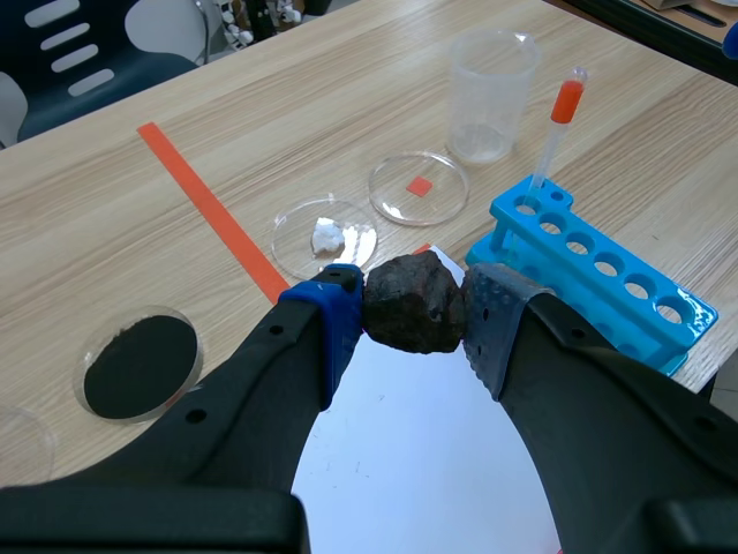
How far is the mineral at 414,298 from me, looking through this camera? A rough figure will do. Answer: 129mm
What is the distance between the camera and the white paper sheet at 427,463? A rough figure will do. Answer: 288mm
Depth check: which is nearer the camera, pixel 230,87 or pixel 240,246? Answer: Pixel 240,246
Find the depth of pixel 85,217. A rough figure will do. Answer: 417mm
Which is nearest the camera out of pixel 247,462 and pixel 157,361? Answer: Pixel 247,462
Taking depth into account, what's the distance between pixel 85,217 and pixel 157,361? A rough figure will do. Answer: 184mm
